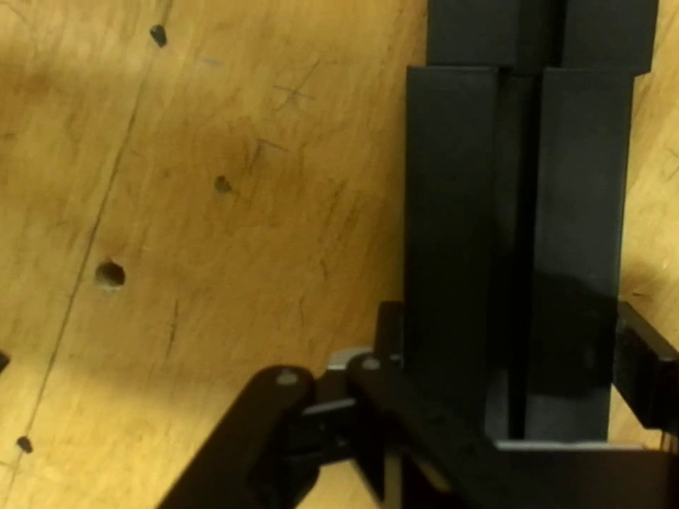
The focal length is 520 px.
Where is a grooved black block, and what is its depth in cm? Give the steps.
Pixel: (587, 96)
Endpoints: (534, 253), (620, 257)
Size in pixels = sqrt((620 - 534)^2 + (257 - 253)^2) = 86 px
Real size: about 2.5 cm
Depth = focal length * real size / size in pixels = 520 * 2.5 / 86 = 15.1 cm
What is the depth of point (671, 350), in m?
0.131
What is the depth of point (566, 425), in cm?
15.9
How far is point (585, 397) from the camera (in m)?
0.157
